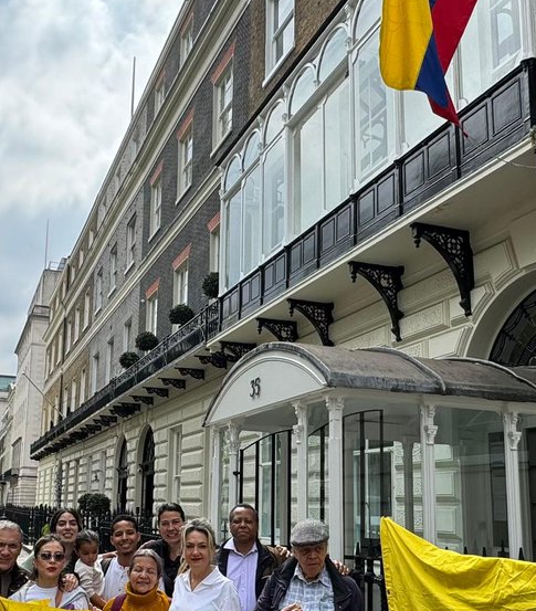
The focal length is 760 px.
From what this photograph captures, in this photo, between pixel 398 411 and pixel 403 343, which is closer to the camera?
pixel 398 411

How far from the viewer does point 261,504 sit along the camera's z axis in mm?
14651

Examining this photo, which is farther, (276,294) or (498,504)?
(276,294)

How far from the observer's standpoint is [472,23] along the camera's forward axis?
11.0 meters

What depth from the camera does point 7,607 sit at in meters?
4.09

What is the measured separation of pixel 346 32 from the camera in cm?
1392

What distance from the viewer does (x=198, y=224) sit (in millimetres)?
23950

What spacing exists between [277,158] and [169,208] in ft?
38.7

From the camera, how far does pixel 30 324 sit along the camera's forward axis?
71.6 meters

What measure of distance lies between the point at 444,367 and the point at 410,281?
376cm

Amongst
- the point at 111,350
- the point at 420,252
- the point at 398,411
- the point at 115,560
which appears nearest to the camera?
the point at 115,560

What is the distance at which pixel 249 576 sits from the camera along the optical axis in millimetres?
5312

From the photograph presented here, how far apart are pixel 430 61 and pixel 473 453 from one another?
181 inches

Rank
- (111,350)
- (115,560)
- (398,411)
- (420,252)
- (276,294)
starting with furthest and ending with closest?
(111,350)
(276,294)
(420,252)
(398,411)
(115,560)

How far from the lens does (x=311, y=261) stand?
14071 millimetres

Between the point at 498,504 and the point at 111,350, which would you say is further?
the point at 111,350

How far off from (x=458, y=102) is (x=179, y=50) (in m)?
19.8

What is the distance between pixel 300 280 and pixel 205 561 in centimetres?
986

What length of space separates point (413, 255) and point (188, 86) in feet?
55.4

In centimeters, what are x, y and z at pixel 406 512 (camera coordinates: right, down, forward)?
(195, 294, 1055)

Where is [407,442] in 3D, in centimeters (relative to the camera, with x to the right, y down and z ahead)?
(187, 186, 1011)

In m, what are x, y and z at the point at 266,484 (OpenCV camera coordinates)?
(-0.03, 3.57, 14.73)

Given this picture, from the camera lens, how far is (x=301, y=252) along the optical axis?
14567 millimetres
